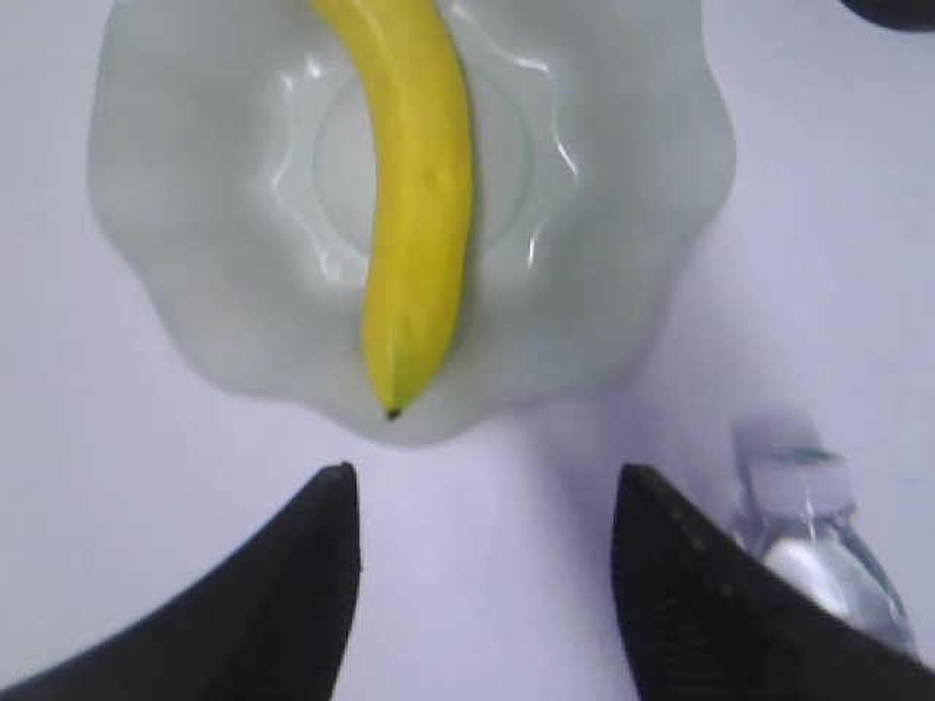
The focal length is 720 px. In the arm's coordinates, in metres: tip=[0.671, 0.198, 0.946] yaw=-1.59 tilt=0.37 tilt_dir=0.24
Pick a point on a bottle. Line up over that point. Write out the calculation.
Bottle: pixel (794, 525)
Spot straight below the gripper: (517, 408)
Error right in the image ≈ 0.095 m
Error up in the image ≈ -0.033 m
Image right, in the arm's axes = (cos(yaw), sin(yaw)) = (cos(-1.59), sin(-1.59)) = (-0.019, -1.000)
Image up, in the arm's axes = (-sin(yaw), cos(yaw)) = (1.000, -0.019)
Move = error right × image right + error up × image up = 0.095 × (-0.019, -1.000) + (-0.033) × (1.000, -0.019) = (-0.035, -0.094) m
Target = tip + move = (0.671, 0.198) + (-0.035, -0.094) = (0.636, 0.104) m
Length of the move = √((-0.035)² + (-0.094)²) = 0.100 m
Lined up before the move (within 0.02 m)? 0.100 ≥ 0.02, so no
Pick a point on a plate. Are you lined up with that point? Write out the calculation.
Plate: pixel (231, 183)
Spot straight below the gripper: (517, 408)
Error right in the image ≈ -0.113 m
Error up in the image ≈ 0.087 m
Image right, in the arm's axes = (cos(yaw), sin(yaw)) = (cos(-1.59), sin(-1.59)) = (-0.019, -1.000)
Image up, in the arm's axes = (-sin(yaw), cos(yaw)) = (1.000, -0.019)
Move = error right × image right + error up × image up = -0.113 × (-0.019, -1.000) + 0.087 × (1.000, -0.019) = (0.089, 0.111) m
Target = tip + move = (0.671, 0.198) + (0.089, 0.111) = (0.760, 0.309) m
Length of the move = √(0.089² + 0.111²) = 0.142 m
Lined up (within 0.02 m)? 0.142 ≥ 0.02, so no
